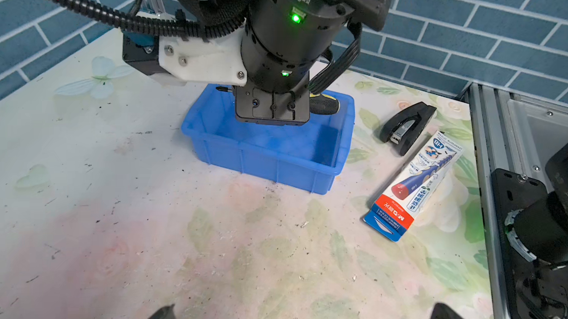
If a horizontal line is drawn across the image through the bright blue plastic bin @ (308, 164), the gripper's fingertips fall below it.
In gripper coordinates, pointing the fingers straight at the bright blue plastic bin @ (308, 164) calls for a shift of 1 centimeter to the right and 5 centimeters down.
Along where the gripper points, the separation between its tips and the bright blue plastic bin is 20 centimeters.
